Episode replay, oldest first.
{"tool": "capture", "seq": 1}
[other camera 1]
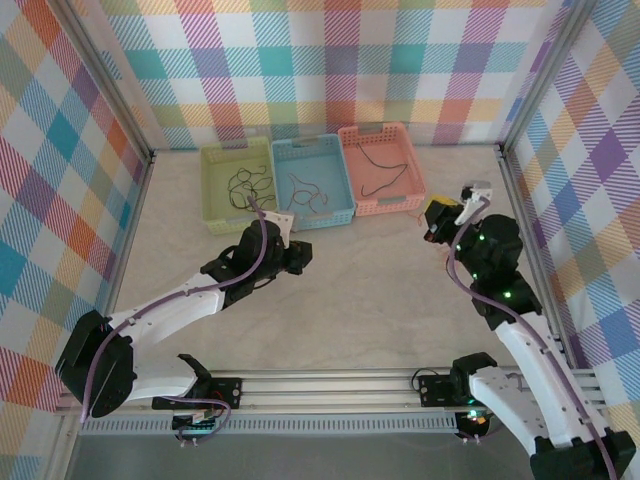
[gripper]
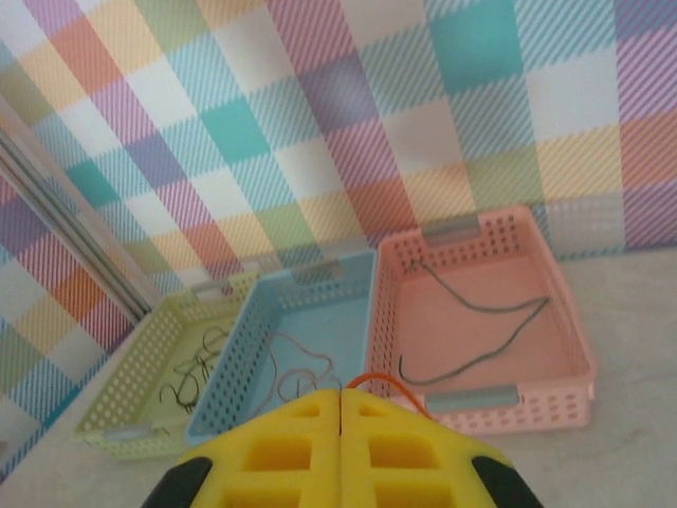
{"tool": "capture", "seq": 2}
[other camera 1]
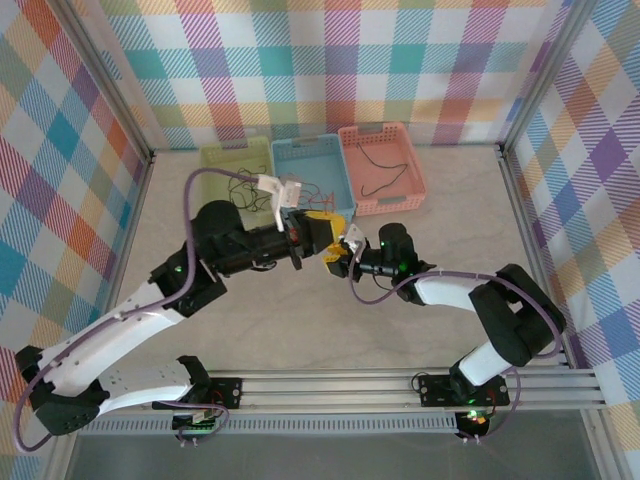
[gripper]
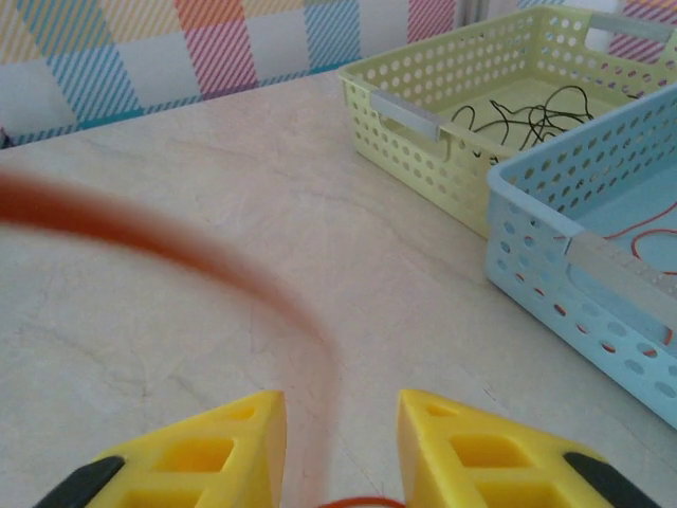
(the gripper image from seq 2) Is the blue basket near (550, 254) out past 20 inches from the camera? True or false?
False

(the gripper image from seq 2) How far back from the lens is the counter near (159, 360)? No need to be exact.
10 inches

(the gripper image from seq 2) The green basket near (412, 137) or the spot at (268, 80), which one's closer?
The green basket near (412, 137)

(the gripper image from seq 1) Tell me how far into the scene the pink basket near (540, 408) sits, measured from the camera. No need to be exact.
15 inches

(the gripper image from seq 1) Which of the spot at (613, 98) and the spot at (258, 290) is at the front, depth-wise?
The spot at (613, 98)

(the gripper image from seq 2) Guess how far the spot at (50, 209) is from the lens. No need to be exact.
16 inches

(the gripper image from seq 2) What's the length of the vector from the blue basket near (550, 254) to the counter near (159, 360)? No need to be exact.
9 inches

